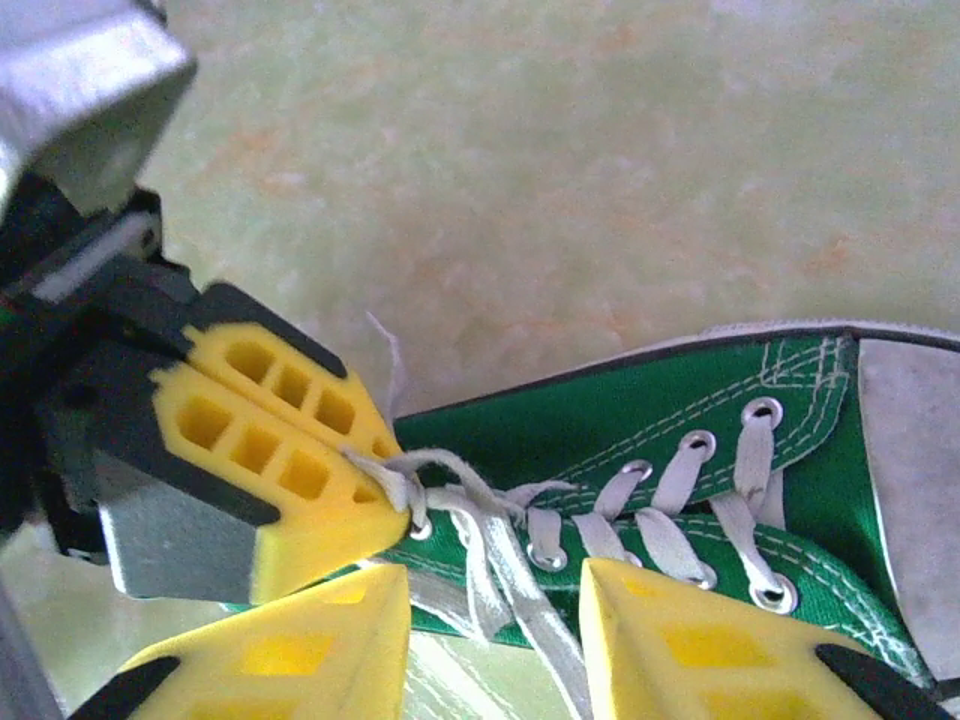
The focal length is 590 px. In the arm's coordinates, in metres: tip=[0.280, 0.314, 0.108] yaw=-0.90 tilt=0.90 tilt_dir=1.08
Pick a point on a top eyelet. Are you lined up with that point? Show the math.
Top eyelet: at (761, 405)
Spot straight below the gripper: (641, 585)
Gap right in the picture ≈ 0.042 m
Gap up in the picture ≈ 0.040 m
Picture right, in the arm's axes = (cos(yaw), sin(yaw)) = (cos(-0.90), sin(-0.90)) = (0.622, -0.783)
Picture up, in the arm's axes = (-sin(yaw), cos(yaw)) = (0.783, 0.622)
Move = gap right × picture right + gap up × picture up = 0.042 × (0.622, -0.783) + 0.040 × (0.783, 0.622) = (0.057, -0.008) m
Target = tip + move = (0.280, 0.314) + (0.057, -0.008) = (0.337, 0.306) m
Distance to move = √(0.057² + (-0.008)²) = 0.058 m
Lined up (within 0.02 m)? 0.058 ≥ 0.02, so no
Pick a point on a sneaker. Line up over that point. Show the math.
Sneaker: at (771, 464)
Spot straight below the gripper: (641, 585)
Gap right in the picture ≈ 0.042 m
Gap up in the picture ≈ 0.025 m
Picture right, in the arm's axes = (cos(yaw), sin(yaw)) = (cos(-0.90), sin(-0.90)) = (0.622, -0.783)
Picture up, in the arm's axes = (-sin(yaw), cos(yaw)) = (0.783, 0.622)
Move = gap right × picture right + gap up × picture up = 0.042 × (0.622, -0.783) + 0.025 × (0.783, 0.622) = (0.046, -0.017) m
Target = tip + move = (0.280, 0.314) + (0.046, -0.017) = (0.326, 0.297) m
Distance to move = √(0.046² + (-0.017)²) = 0.049 m
Lined up to begin with (within 0.02 m)? 0.049 ≥ 0.02, so no
